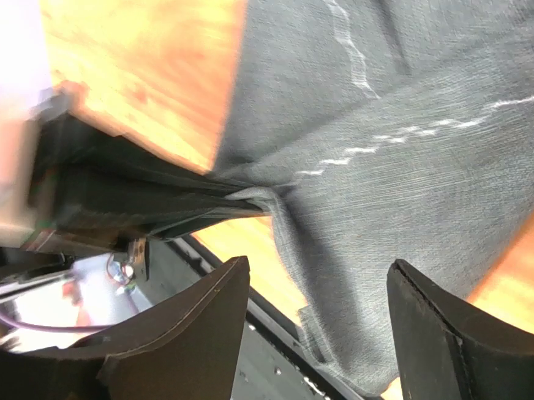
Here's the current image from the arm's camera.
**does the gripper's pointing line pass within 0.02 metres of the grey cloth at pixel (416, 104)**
Nope

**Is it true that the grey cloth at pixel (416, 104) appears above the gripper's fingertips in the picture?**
Yep

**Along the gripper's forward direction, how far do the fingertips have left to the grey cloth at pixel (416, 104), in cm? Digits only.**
7.6

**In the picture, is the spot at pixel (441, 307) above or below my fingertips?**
Below

